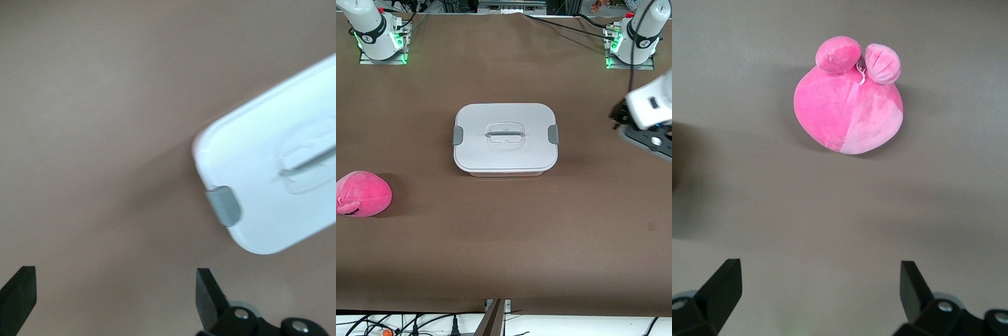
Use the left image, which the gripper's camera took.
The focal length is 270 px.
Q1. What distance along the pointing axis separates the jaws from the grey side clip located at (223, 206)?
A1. Close to 24.8 cm.

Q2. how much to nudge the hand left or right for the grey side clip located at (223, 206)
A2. Close to 14.5 cm to the right.

